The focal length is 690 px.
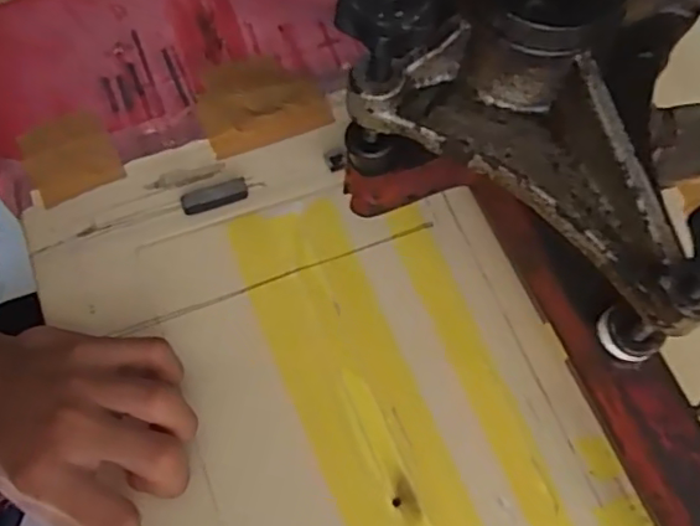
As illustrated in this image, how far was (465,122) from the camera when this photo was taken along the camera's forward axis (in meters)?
0.269

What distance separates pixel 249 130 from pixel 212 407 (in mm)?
162

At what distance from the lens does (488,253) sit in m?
0.376

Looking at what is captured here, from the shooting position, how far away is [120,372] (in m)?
0.316

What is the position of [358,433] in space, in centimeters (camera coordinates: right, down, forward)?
(0.4, 8.3, 33.5)

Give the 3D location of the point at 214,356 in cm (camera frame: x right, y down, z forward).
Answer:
(-6.8, 4.7, 34.8)

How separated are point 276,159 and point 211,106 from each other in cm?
5.4

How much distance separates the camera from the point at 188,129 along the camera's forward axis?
404 mm

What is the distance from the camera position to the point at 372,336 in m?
0.356

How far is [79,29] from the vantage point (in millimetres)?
433

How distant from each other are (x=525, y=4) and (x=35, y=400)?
266 millimetres

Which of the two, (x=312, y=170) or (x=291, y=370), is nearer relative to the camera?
(x=291, y=370)

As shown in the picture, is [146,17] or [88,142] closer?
[88,142]

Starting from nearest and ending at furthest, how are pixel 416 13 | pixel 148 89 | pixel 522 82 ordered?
pixel 416 13 → pixel 522 82 → pixel 148 89

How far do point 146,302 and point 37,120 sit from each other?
0.137 metres

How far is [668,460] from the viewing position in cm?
27.7

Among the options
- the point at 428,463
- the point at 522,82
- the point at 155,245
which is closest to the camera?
the point at 522,82

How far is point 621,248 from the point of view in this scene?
0.250 meters

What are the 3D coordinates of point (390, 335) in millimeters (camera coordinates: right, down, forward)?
(21, 38, 358)

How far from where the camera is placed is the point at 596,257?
0.253 meters

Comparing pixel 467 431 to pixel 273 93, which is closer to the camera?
pixel 467 431

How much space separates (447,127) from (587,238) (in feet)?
0.221
